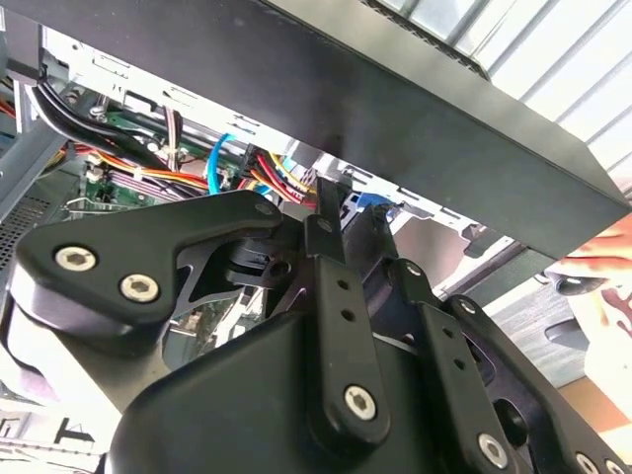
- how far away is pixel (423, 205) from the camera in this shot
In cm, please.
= 16.5
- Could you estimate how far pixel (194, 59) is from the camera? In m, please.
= 0.117
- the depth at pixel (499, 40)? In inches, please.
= 10.8
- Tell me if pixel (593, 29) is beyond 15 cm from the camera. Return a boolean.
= true
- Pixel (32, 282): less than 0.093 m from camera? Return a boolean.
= true
